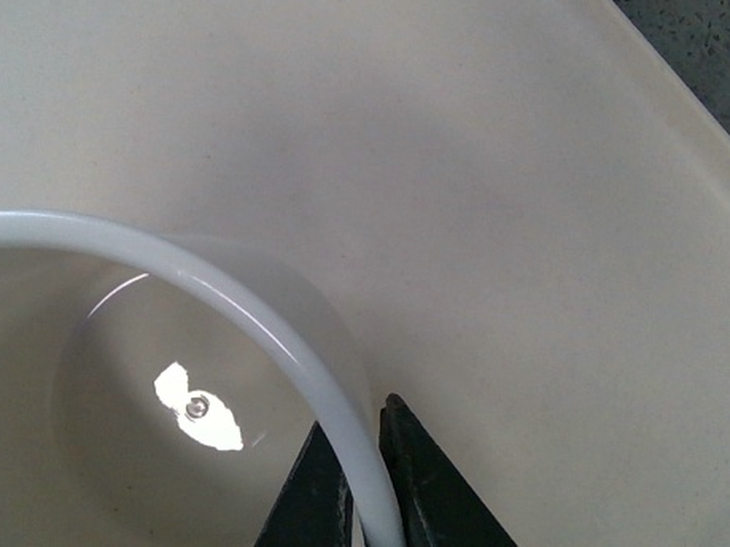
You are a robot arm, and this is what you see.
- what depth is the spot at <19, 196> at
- 17.4 cm
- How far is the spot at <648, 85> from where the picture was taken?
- 21.0 cm
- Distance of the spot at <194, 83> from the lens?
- 18.7 cm
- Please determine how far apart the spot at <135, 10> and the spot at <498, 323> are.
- 14.5 cm
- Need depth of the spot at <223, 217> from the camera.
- 18.3 cm
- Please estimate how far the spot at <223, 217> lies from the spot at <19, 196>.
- 5.8 cm
